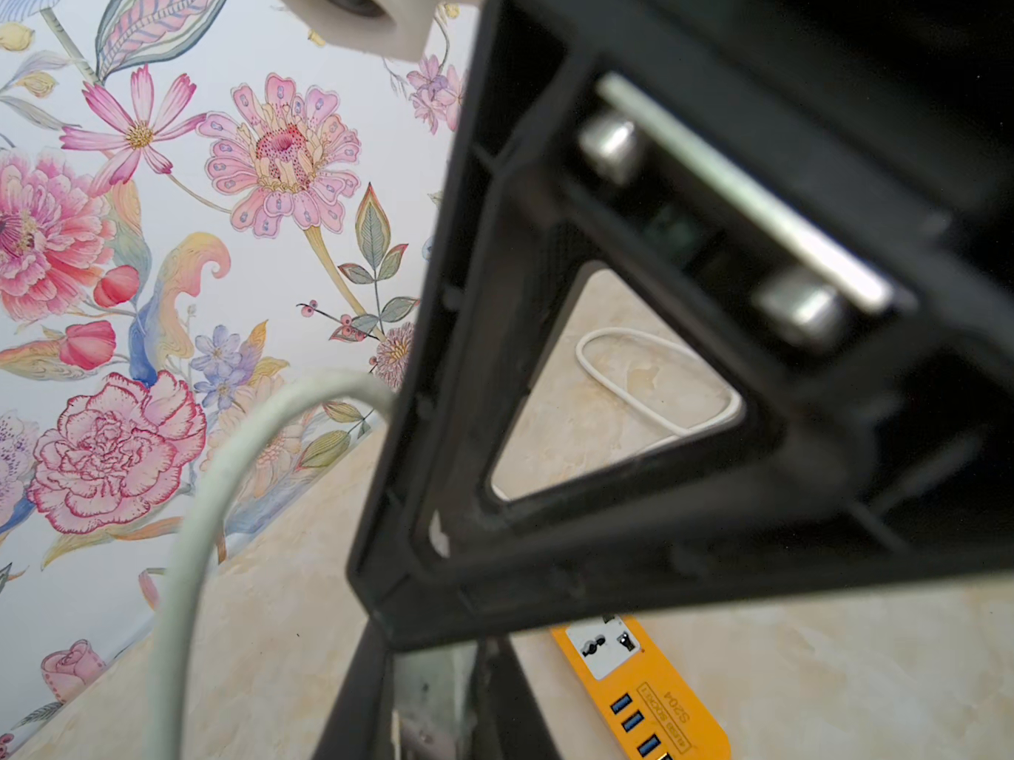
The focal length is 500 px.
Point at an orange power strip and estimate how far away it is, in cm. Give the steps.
Location: (673, 740)
Endpoints: (608, 727), (683, 680)
Size in the image = √((683 − 608)² + (727 − 680)²) = 89 px
True size ≈ 5.0 cm
Depth = focal length × true size ÷ size in the image = 500 × 5.0 ÷ 89 = 28.1 cm
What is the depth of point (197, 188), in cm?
44.9
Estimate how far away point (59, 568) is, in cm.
46.5
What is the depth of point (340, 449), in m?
0.613
